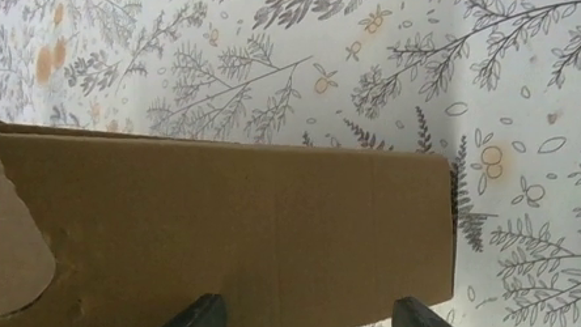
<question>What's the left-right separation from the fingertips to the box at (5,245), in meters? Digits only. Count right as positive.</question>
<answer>-0.058</answer>
